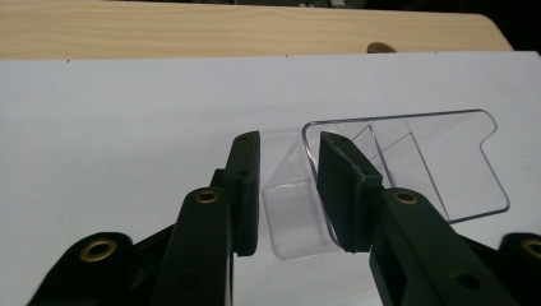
the spot at 153,154 camera distance	8.6 inches.
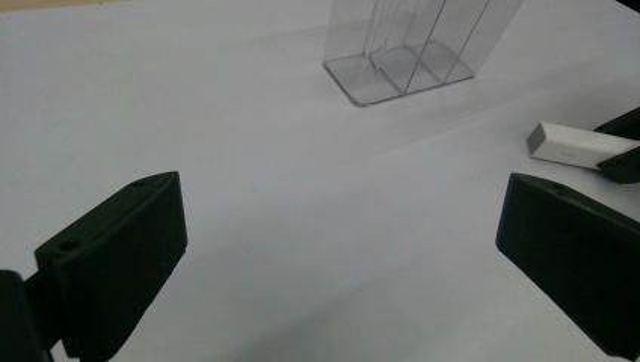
the spot at 8,127 camera distance	7.5 inches.
